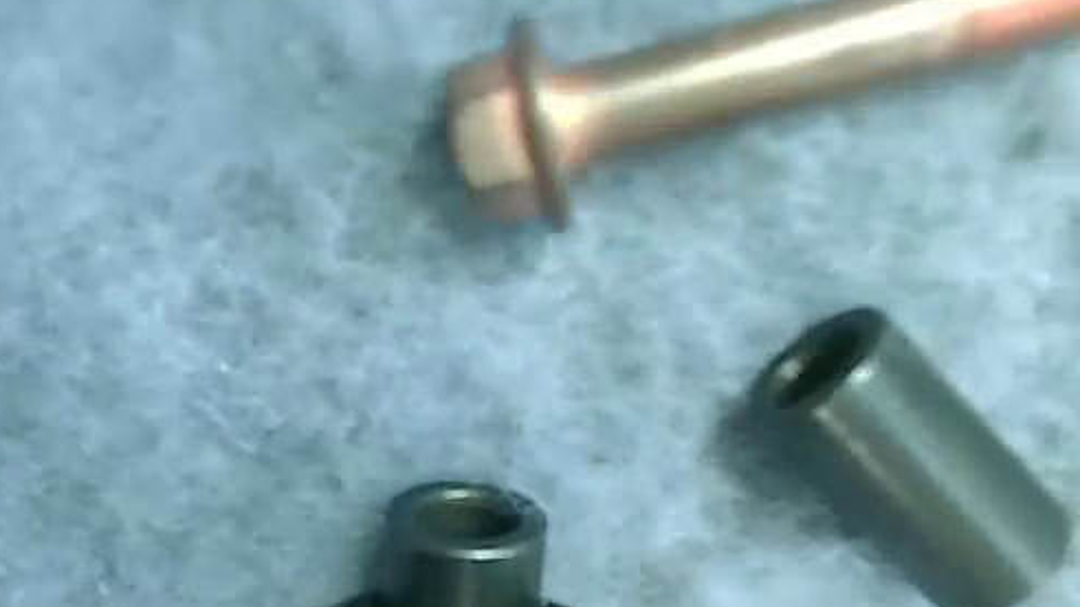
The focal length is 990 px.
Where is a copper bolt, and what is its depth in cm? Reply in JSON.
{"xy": [529, 124], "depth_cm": 8.8}
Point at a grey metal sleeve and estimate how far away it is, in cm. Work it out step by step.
Position in the image: (874, 427)
Edges: (794, 341), (1027, 592)
Span in the image = √((1027 - 794)² + (592 - 341)²) = 342 px
Actual span ≈ 3.6 cm
Depth = focal length · actual span / span in the image = 990 · 3.6 / 342 = 10.4 cm
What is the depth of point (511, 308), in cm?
10.9
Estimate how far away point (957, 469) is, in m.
0.100
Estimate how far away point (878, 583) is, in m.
0.120
